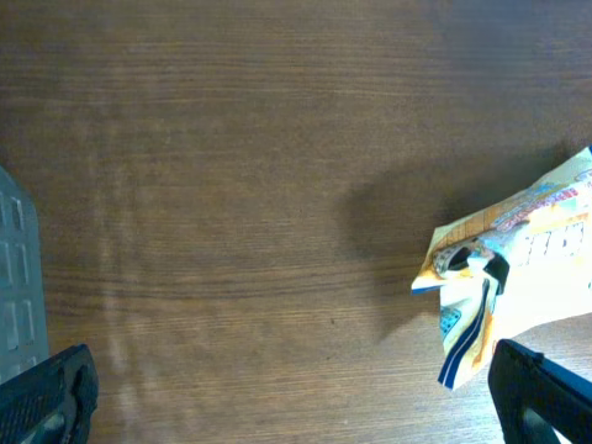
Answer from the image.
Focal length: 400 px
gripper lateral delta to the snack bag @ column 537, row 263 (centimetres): right: 18.1
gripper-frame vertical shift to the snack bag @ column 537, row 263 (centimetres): down: 8.6
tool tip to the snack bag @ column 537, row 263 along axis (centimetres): 18.4
